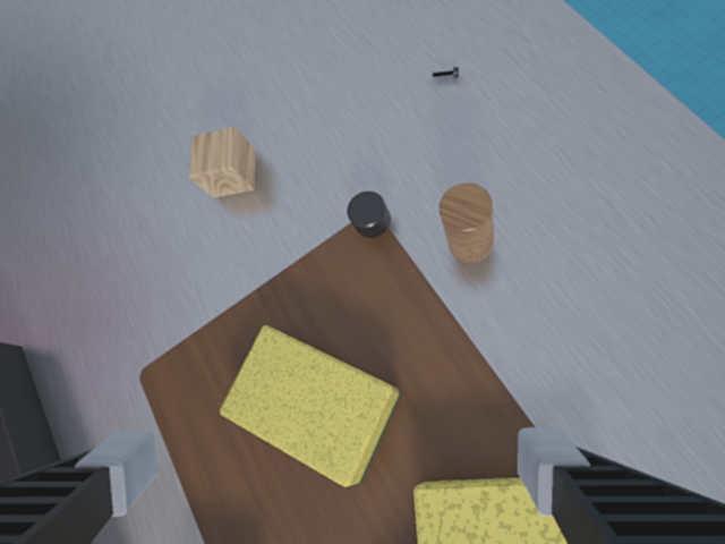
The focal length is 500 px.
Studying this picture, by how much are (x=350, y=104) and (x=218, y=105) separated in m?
0.121

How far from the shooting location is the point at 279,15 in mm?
448

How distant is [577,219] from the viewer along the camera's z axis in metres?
0.324

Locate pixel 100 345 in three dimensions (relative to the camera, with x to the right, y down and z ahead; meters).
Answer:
(-0.202, 0.056, 0.387)

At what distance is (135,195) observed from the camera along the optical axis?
1.395 feet

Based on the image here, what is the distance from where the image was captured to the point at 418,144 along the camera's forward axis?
37.1 cm

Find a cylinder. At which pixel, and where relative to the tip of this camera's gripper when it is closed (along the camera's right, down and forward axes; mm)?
(468, 221), offset (66, -69, 170)

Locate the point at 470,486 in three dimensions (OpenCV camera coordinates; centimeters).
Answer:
(5.6, 11.1, 26.1)

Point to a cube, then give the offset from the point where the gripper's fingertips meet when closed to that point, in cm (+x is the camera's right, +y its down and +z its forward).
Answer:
[222,162], offset (-9.6, -12.0, 25.3)

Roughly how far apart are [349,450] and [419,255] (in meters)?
0.135

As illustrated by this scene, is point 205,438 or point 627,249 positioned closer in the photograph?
point 627,249

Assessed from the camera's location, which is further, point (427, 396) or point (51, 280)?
point (51, 280)

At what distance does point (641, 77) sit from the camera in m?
0.343

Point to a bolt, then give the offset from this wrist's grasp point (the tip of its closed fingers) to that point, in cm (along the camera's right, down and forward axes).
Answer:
[446, 73], offset (6.9, -19.0, 26.5)

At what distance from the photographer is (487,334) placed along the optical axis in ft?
1.035

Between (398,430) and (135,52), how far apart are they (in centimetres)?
42.5

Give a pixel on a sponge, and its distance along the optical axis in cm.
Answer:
(310,406), 29.8 cm

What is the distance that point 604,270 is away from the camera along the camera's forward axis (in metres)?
0.310

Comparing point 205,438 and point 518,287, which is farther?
point 205,438

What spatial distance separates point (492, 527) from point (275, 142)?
0.309 metres

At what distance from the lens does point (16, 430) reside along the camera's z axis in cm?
34.7
